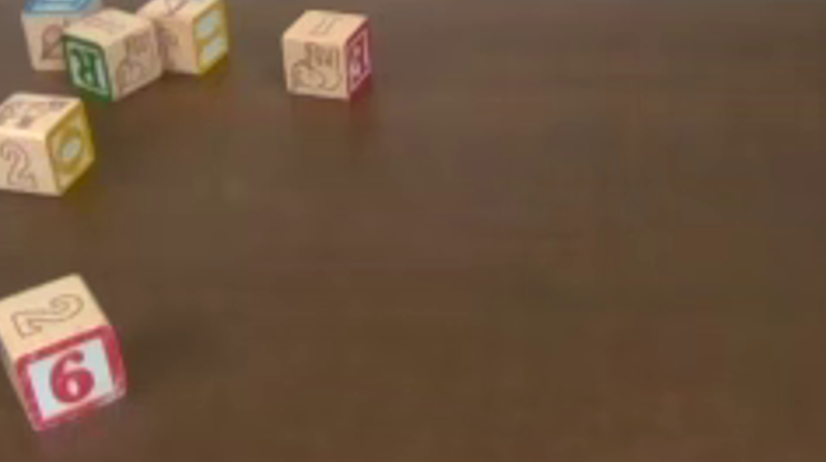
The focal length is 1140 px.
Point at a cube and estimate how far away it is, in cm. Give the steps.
Position in the image: (47, 323)
Endpoints: (35, 287), (83, 411)
Span in the image = √((83 − 35)² + (411 − 287)²) = 133 px
Actual span ≈ 4.1 cm
Depth = focal length × actual span / span in the image = 1140 × 4.1 / 133 = 35.1 cm
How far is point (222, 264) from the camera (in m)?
0.416
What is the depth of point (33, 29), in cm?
54.8
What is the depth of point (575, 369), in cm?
36.3
